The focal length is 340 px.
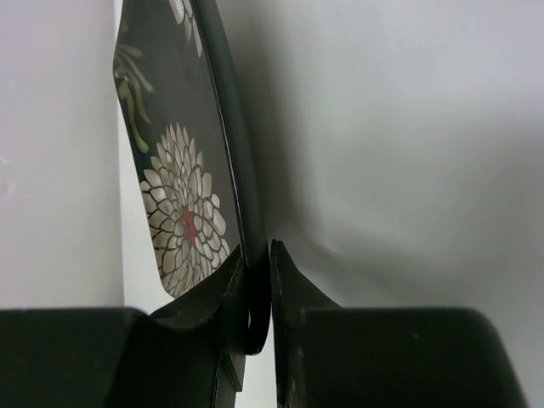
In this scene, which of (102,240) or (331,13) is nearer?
(331,13)

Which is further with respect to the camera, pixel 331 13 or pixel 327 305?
pixel 331 13

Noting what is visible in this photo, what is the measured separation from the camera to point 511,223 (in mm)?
86

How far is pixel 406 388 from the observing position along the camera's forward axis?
29 mm

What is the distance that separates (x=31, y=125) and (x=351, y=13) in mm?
415

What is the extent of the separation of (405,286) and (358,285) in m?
0.02

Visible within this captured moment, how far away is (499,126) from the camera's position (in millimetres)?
86

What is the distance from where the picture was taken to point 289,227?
0.530ft

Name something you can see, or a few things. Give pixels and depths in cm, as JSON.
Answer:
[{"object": "black floral square plate", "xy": [180, 212], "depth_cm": 22.0}]

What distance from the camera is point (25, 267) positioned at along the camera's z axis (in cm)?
44.7

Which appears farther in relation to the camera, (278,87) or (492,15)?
(278,87)

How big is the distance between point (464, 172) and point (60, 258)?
0.52 metres

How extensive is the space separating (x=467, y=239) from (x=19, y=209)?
0.49 meters

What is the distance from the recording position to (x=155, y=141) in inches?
9.09

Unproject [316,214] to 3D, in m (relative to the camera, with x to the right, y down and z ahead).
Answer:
(0.018, 0.004, 0.145)

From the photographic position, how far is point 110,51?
0.41m

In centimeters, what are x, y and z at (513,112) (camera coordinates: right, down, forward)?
(6.0, -2.3, 8.3)

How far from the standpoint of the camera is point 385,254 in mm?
119
